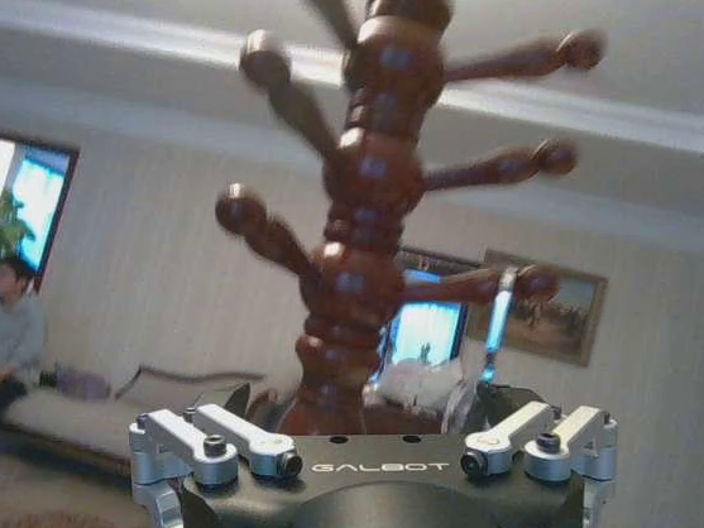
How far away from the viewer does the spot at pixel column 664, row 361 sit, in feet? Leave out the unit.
10.7
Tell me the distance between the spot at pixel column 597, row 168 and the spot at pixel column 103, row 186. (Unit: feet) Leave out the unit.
11.0
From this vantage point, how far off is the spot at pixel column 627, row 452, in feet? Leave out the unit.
10.5
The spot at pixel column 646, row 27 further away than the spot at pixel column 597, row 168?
No.
